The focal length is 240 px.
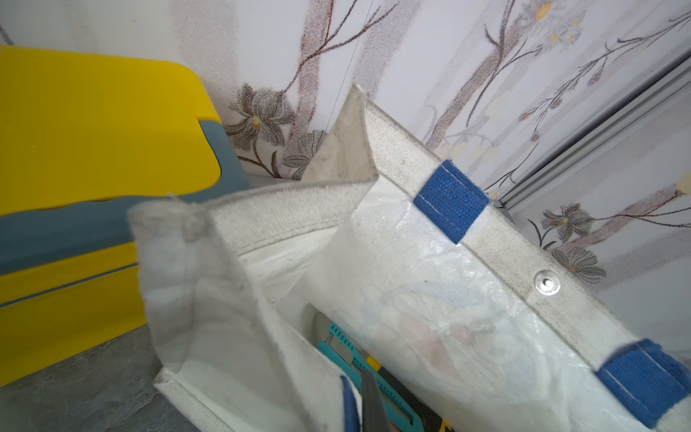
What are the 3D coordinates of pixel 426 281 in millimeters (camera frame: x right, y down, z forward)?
(52, 44, 167)

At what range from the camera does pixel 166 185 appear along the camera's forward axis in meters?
0.156

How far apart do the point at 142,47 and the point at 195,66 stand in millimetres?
43

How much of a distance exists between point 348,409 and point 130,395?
22.9 centimetres

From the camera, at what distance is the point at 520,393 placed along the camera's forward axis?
0.591 feet

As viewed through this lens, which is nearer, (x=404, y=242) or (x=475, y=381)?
(x=404, y=242)

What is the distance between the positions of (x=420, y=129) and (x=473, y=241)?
1.196 ft

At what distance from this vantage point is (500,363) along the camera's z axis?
177 millimetres

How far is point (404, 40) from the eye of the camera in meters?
0.311

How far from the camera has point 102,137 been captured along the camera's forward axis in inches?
6.03

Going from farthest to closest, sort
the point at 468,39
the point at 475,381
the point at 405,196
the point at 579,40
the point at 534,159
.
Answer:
the point at 534,159 → the point at 579,40 → the point at 468,39 → the point at 475,381 → the point at 405,196

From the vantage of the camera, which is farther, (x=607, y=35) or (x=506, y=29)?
(x=607, y=35)

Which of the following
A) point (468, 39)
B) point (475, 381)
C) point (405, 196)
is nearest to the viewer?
point (405, 196)

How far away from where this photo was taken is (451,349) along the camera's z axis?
0.657ft

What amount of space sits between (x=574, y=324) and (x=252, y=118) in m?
0.373

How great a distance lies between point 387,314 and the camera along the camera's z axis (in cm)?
20.7

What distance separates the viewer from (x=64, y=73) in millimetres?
162

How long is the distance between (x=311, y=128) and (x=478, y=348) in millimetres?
332

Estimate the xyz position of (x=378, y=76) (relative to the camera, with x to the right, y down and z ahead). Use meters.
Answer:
(0.040, -0.183, 0.342)

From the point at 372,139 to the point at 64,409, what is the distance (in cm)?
28.3

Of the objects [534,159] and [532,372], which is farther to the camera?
[534,159]

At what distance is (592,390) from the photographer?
14.5cm

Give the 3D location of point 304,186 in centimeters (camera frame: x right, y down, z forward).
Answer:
(-1.7, -1.0, 9.1)
